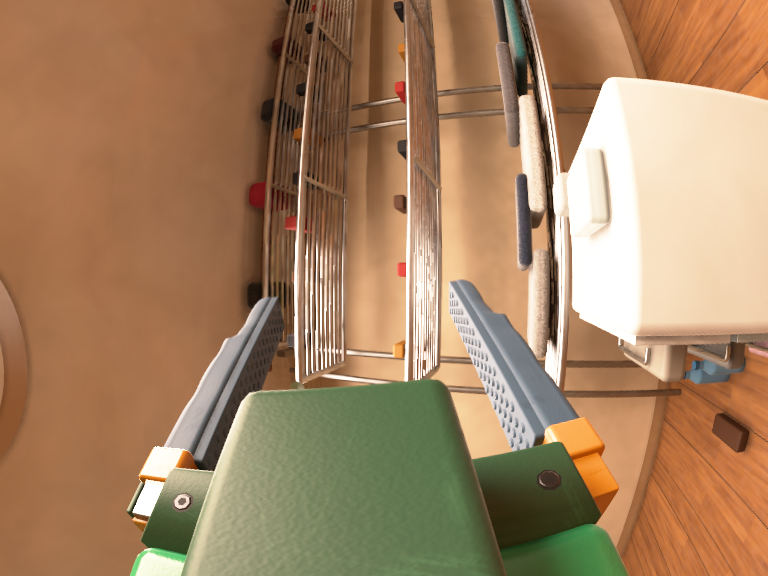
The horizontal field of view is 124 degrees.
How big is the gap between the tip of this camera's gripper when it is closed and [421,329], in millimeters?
1514

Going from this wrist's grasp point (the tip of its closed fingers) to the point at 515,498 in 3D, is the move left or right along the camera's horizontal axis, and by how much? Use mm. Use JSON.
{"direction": "right", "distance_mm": 31}

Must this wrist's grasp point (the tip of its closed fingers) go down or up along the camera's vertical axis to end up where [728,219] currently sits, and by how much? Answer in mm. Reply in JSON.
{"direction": "up", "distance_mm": 145}

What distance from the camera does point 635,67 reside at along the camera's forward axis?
1.702 metres

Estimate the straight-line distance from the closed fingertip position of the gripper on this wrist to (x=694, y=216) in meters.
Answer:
0.709

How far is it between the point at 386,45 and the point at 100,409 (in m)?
3.058

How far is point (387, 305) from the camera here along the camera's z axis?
2387 millimetres

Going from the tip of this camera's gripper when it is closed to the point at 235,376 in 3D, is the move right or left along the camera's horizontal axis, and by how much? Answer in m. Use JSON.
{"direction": "left", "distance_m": 0.039}

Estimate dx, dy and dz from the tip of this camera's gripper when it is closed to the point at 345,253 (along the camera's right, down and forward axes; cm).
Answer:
(-23.1, -22.3, 201.7)

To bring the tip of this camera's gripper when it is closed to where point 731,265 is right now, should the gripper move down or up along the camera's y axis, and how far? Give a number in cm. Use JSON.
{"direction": "up", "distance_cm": 5.3}

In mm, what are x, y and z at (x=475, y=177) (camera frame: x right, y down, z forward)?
(593, -716, 2164)

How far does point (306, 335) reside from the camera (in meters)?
1.831

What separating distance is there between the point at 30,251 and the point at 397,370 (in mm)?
2201

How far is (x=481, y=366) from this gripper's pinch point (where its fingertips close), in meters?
0.069

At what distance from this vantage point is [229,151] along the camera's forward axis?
193.0cm

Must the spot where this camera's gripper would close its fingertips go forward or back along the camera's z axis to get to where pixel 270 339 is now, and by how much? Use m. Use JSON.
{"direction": "back", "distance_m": 0.025}

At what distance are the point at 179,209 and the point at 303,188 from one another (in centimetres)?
68.2

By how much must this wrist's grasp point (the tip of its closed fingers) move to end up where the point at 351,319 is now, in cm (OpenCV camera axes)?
(-22.1, 21.5, 231.6)

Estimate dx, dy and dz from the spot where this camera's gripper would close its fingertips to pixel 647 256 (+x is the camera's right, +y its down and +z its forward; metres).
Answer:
(0.504, -0.067, 0.366)

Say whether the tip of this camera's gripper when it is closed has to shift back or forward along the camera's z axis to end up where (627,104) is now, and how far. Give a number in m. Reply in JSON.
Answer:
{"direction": "forward", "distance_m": 0.364}
